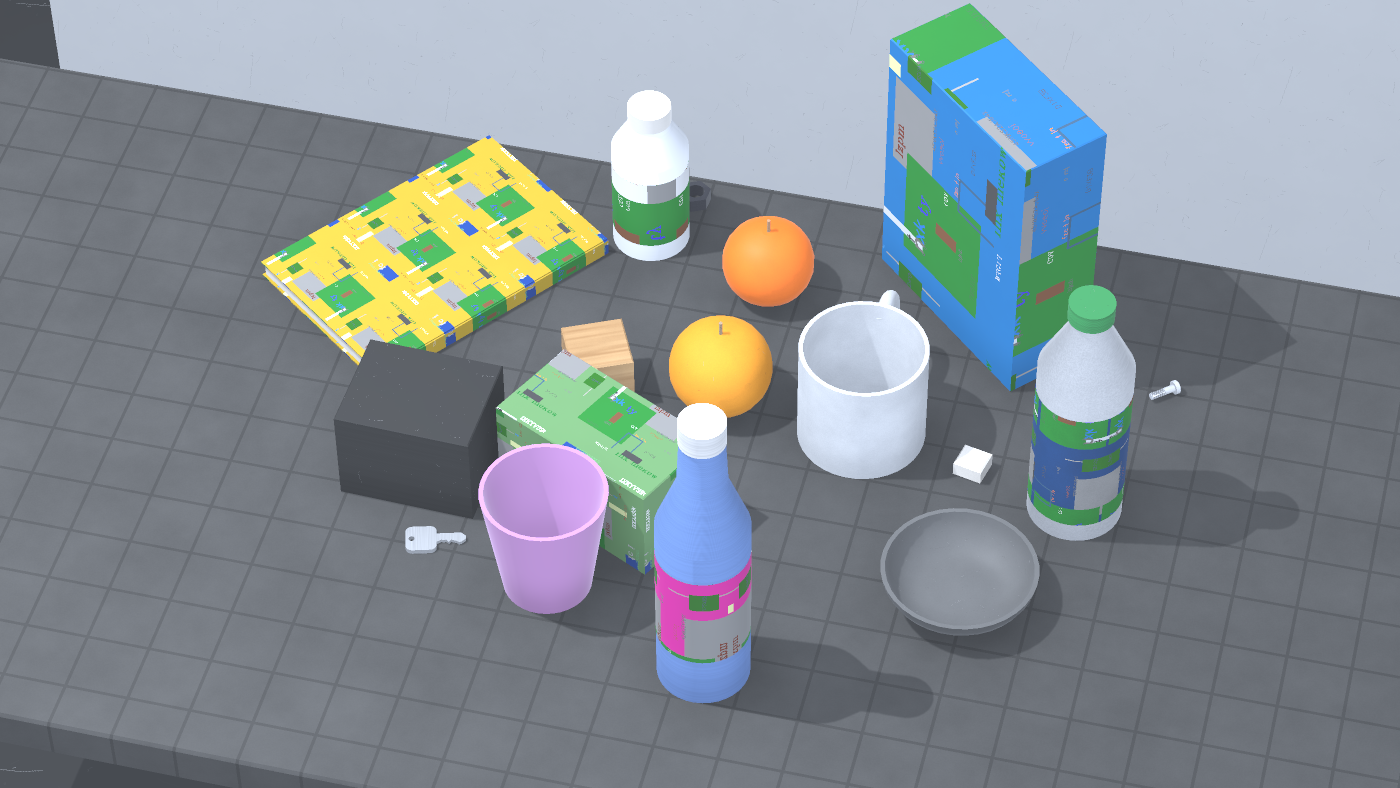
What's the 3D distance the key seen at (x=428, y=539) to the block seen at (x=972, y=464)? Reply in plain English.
Roughly 1.2 feet in a straight line.
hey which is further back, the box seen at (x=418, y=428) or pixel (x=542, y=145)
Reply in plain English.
Pixel (x=542, y=145) is further.
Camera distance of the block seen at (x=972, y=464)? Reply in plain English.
It's roughly 9.2 feet from the lens.
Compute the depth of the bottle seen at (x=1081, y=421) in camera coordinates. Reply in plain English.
Depth: 8.8 feet.
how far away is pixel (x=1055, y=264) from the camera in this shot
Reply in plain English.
Looks like 9.2 feet.
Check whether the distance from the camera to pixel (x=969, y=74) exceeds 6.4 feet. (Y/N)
Y
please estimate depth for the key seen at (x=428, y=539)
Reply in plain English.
Maybe 9.1 feet.
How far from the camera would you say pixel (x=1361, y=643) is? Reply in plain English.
The camera is 8.9 feet from pixel (x=1361, y=643).
